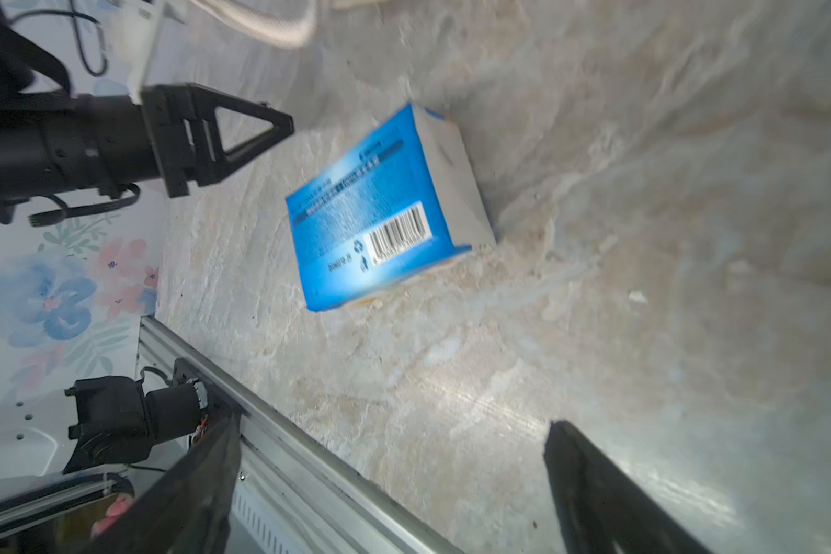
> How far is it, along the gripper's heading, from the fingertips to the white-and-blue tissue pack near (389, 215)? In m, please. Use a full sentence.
Looking down the gripper's axis, the fingertips are behind the white-and-blue tissue pack near (389, 215) by 0.150 metres.
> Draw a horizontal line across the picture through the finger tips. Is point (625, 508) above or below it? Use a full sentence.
Point (625, 508) appears below the finger tips in the picture.
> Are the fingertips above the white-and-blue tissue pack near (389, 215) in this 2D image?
No.
